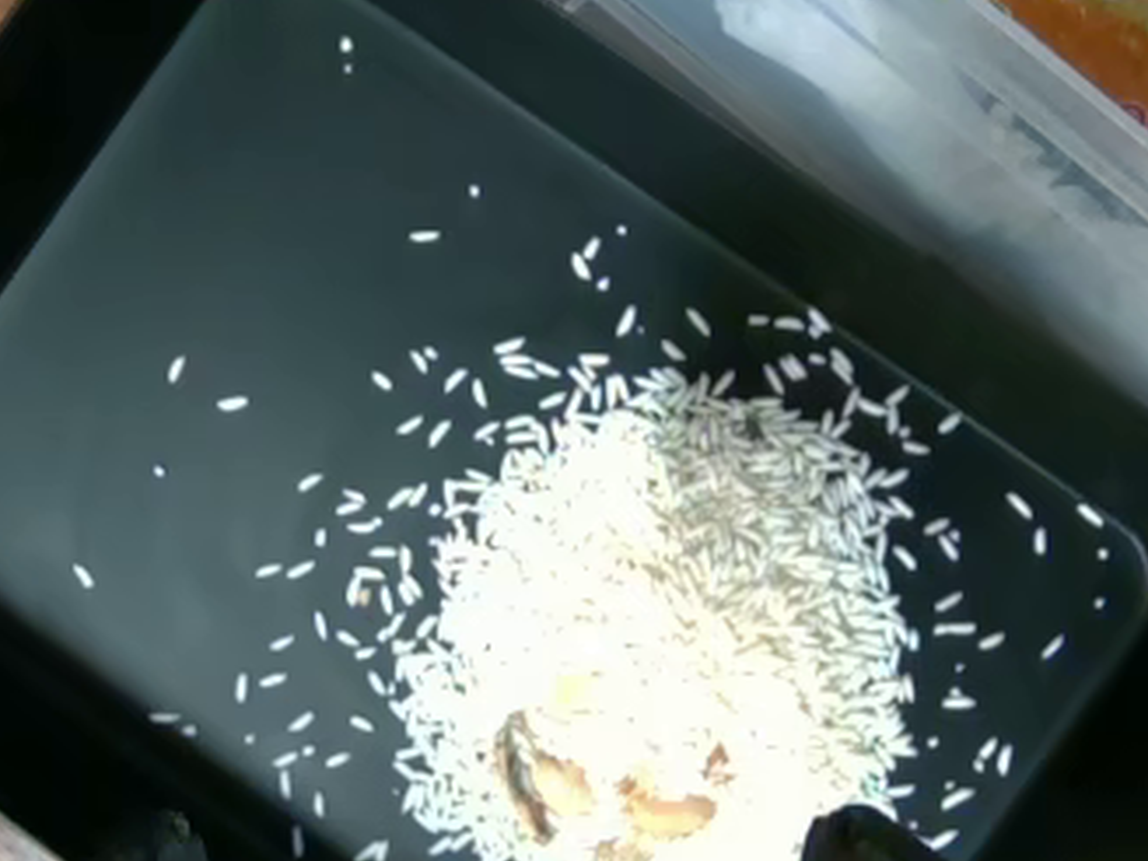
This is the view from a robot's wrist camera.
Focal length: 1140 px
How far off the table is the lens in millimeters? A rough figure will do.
252 mm.
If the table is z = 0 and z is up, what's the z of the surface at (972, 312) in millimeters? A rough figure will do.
31 mm.
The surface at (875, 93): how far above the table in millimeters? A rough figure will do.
38 mm.
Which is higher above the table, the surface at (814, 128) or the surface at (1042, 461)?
The surface at (814, 128).
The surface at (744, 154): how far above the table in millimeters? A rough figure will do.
36 mm.
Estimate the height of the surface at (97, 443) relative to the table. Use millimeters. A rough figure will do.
0 mm.
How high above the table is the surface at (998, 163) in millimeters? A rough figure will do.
37 mm.
